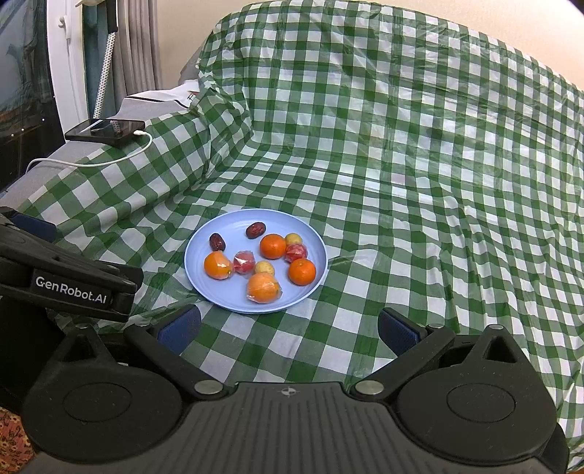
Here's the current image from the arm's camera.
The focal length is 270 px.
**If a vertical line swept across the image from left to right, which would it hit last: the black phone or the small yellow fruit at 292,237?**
the small yellow fruit

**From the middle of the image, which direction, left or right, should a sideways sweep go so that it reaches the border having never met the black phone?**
right

